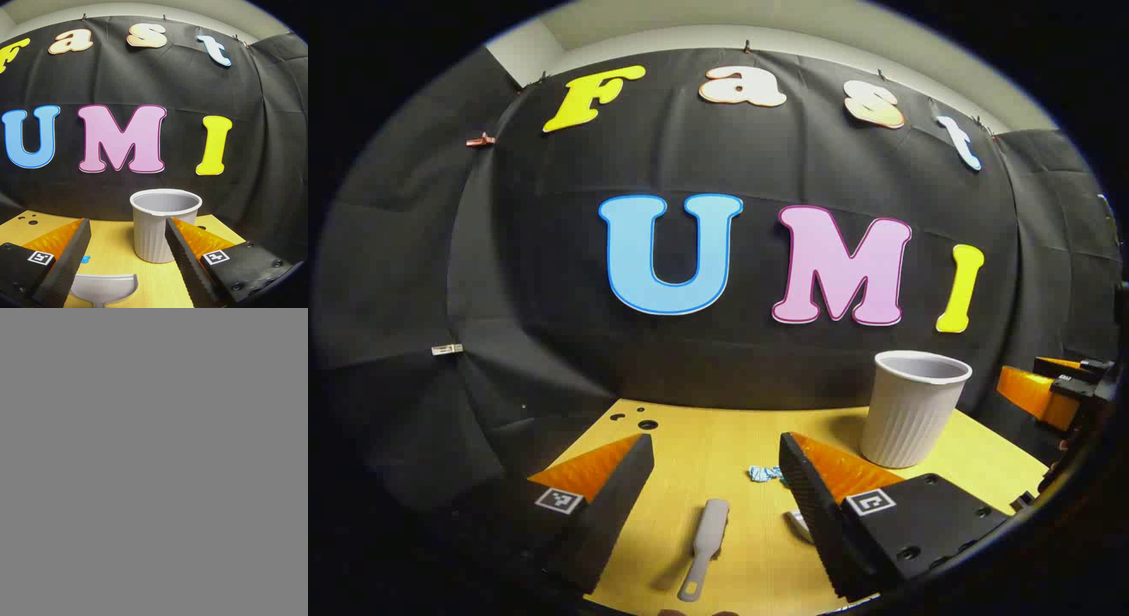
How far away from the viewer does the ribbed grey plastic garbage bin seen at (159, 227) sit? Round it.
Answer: ~35 cm.
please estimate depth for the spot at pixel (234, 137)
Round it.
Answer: ~71 cm.
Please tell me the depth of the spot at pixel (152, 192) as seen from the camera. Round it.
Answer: ~55 cm.
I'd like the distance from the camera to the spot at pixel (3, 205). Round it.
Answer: ~48 cm.
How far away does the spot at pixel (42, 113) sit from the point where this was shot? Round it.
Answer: ~51 cm.
